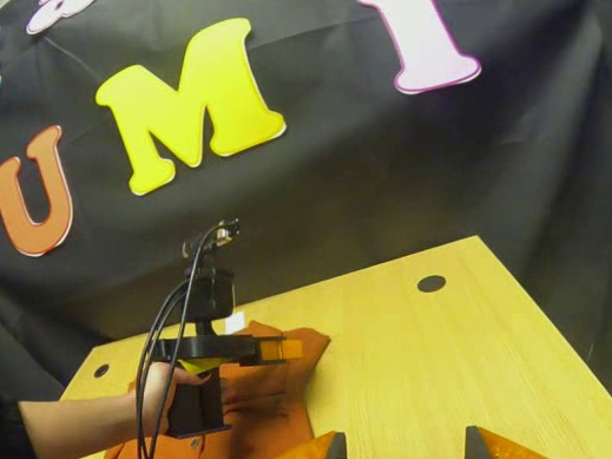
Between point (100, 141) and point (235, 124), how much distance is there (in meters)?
0.324

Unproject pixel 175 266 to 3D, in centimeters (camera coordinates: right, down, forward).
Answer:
(-30.1, 8.4, 82.5)

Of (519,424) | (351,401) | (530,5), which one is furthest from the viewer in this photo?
(530,5)

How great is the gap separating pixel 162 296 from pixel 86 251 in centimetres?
23.2

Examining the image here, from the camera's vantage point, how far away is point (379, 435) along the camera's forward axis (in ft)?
1.283

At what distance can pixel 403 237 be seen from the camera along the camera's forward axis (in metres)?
0.793

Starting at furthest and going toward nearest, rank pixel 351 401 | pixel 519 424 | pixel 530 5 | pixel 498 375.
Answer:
1. pixel 530 5
2. pixel 351 401
3. pixel 498 375
4. pixel 519 424

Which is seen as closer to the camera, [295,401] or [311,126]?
[295,401]

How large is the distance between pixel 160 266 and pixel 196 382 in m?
0.511

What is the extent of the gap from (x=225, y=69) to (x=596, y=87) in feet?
2.555

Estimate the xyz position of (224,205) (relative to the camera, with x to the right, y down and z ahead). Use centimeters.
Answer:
(-16.7, -5.6, 76.2)

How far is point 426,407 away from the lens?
1.328ft

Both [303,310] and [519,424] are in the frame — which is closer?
[519,424]

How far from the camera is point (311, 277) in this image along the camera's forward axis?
84.0 centimetres

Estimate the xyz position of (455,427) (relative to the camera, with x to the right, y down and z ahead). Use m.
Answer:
(0.163, 0.259, 0.356)

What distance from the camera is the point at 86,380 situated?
0.812 metres

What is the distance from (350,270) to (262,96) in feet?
1.506

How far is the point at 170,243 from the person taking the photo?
2.635 ft

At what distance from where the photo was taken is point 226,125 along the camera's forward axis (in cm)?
70.8

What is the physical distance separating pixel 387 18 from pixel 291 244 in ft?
1.840

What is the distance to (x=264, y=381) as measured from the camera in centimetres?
55.7

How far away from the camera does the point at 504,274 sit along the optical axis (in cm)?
60.9

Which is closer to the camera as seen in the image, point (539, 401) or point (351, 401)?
point (539, 401)
